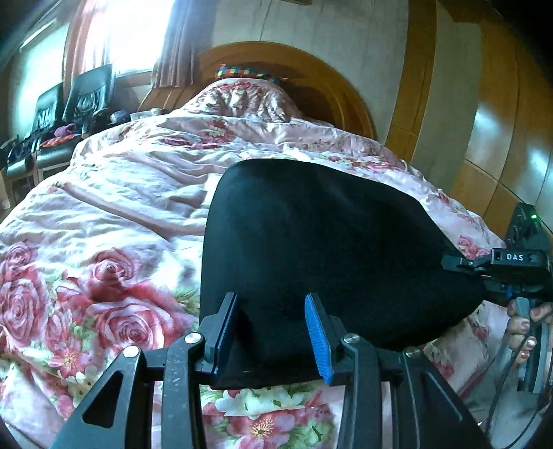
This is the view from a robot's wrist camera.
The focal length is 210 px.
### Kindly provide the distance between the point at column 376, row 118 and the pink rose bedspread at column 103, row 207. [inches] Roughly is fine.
93 in

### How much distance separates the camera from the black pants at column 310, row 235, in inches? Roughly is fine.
Its depth is about 7 in.

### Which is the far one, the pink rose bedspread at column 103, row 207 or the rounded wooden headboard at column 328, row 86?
It would be the rounded wooden headboard.

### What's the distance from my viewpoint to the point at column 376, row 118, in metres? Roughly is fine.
Around 1.75 m.

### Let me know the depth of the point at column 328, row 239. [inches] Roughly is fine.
The camera is 7 in from the point at column 328, row 239.

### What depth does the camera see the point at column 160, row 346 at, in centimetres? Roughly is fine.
13 cm, roughly.

